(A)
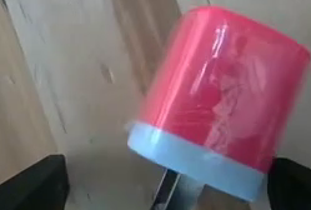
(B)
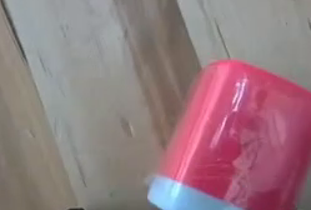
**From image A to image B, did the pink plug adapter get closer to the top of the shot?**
No.

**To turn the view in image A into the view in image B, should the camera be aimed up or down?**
Up.

